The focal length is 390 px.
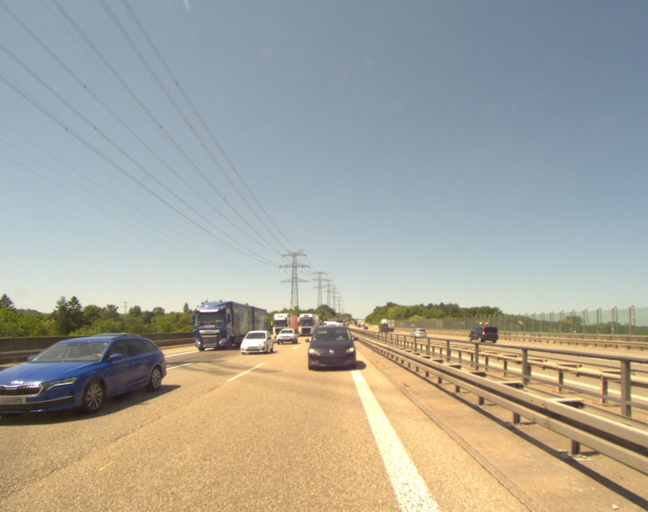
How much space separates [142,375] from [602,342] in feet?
120

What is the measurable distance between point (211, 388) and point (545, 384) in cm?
910

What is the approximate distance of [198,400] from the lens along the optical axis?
357 inches

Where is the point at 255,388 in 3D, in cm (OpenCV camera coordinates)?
(-197, 371, 1072)

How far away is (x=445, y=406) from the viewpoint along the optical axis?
717cm

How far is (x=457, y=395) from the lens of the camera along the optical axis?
24.1 ft

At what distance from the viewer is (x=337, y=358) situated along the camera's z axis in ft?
43.4

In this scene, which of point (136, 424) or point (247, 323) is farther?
point (247, 323)

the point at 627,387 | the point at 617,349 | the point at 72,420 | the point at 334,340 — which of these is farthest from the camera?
the point at 617,349

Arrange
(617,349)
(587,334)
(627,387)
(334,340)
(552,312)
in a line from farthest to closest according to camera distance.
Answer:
(552,312)
(587,334)
(617,349)
(334,340)
(627,387)

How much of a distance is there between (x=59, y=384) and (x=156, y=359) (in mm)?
3459

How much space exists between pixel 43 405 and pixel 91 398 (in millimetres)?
853

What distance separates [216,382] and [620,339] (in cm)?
3447

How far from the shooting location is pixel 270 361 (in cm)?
1931

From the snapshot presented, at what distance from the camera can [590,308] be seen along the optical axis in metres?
36.8

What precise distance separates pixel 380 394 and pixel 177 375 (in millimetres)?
8794

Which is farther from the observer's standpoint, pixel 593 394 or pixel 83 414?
pixel 593 394

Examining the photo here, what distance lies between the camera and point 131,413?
305 inches

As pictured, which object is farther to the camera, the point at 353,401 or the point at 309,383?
the point at 309,383

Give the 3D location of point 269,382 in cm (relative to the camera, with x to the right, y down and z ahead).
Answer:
(-170, 388, 1163)

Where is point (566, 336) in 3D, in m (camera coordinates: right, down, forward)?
(25.13, 8.25, 39.40)

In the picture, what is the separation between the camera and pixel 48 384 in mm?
6751

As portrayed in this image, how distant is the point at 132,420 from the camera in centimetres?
724
